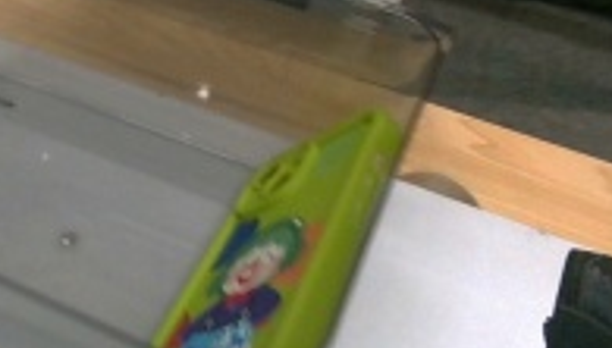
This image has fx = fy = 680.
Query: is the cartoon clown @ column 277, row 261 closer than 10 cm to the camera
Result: No
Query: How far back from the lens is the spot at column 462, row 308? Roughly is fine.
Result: 30 cm
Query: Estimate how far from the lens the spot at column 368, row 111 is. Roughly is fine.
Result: 28 cm
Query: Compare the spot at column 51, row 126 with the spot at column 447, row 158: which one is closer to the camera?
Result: The spot at column 51, row 126
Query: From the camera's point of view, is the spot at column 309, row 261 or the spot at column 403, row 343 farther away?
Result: The spot at column 403, row 343
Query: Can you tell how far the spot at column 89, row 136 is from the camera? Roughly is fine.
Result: 33 cm
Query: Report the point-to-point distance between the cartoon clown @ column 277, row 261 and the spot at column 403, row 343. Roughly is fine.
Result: 8 cm
